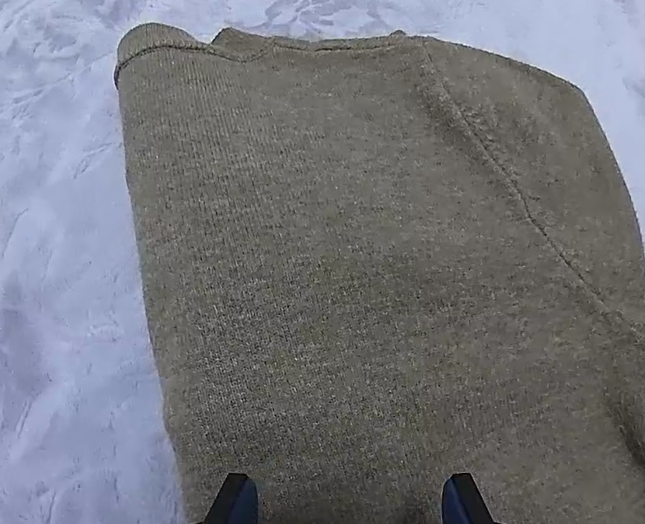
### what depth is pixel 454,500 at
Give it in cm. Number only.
9.6

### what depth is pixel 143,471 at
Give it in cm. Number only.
16.5

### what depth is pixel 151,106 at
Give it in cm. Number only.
18.5

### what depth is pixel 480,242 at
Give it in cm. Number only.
18.0

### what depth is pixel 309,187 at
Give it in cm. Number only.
17.6

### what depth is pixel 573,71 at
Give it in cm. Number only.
29.0

